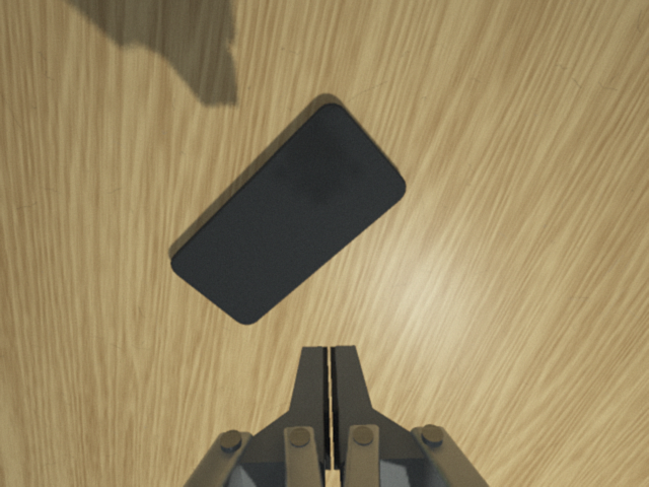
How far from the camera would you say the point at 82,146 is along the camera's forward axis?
0.644ft

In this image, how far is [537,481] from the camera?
0.33 meters

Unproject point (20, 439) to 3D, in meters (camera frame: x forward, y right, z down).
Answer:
(0.288, -0.253, 0.163)

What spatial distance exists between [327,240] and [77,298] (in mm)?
176

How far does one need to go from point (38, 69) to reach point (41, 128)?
3.0cm

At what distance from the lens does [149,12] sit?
0.17m

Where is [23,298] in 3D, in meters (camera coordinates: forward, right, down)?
(0.235, -0.204, 0.038)

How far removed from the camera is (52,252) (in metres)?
0.22

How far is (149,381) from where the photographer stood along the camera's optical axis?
267 mm

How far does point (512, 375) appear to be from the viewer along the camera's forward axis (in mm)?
274

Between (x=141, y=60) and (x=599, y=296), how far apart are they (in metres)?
0.33

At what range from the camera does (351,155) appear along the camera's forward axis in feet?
0.64

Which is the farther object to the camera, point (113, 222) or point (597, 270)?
point (597, 270)

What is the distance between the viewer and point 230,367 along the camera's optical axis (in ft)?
0.86

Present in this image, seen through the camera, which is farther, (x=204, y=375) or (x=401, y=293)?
(x=204, y=375)

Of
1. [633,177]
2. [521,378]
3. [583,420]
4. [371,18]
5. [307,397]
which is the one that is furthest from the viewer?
[583,420]

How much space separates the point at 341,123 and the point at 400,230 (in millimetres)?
78

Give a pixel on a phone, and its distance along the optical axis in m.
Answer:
(290, 216), 0.208 m
